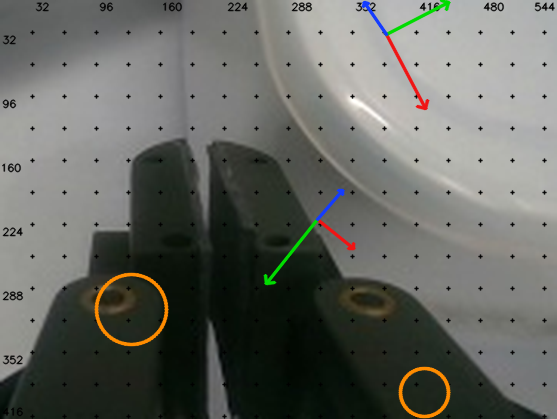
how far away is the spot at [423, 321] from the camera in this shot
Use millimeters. From the lens, the spot at [423, 321] is about 75 millimetres away.
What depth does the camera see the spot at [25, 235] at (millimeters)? From where the picture was taken, the spot at [25, 235] is about 126 millimetres away.
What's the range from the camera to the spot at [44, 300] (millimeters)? The spot at [44, 300] sits 121 millimetres from the camera.
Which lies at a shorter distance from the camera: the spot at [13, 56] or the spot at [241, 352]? Of the spot at [13, 56] and the spot at [241, 352], the camera is closer to the spot at [241, 352].
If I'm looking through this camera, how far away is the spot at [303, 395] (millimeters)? From the viewpoint of this photo, the spot at [303, 395] is 82 millimetres away.
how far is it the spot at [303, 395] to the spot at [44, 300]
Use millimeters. A straight line from the spot at [303, 395] to the spot at [44, 300] would be 62 millimetres long.
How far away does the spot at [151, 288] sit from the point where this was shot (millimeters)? Looking through the camera, the spot at [151, 288] is about 76 millimetres away.
